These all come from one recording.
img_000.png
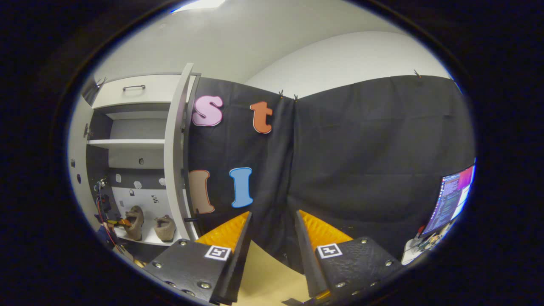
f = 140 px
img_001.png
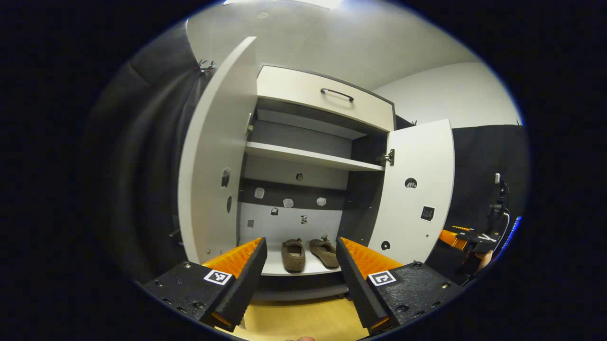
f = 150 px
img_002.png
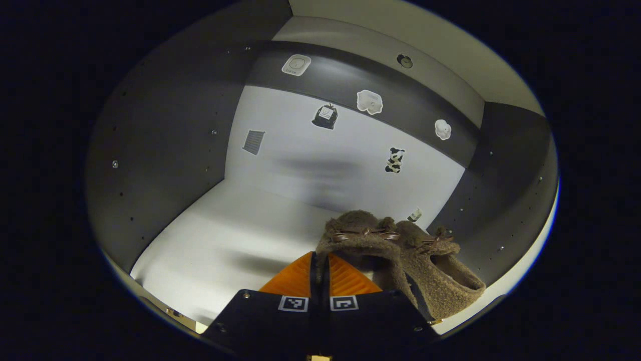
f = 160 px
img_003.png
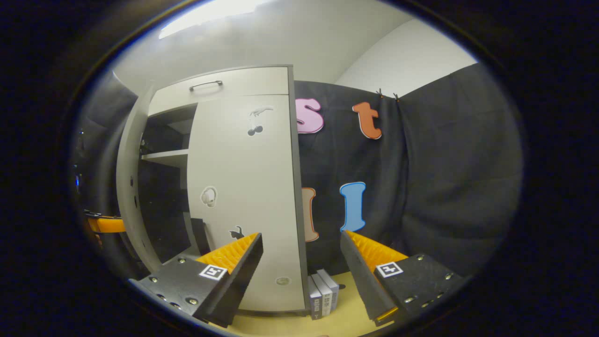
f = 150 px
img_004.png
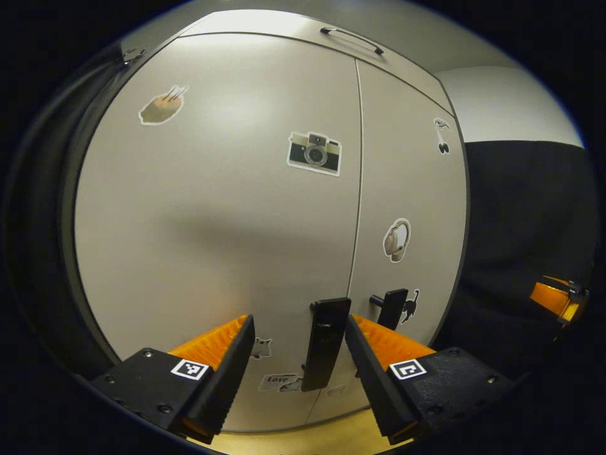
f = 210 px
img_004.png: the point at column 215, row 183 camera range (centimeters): 12.8
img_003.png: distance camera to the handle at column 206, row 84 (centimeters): 31.0
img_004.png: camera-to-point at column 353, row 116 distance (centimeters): 16.7
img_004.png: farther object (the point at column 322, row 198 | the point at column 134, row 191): point at column 322, row 198
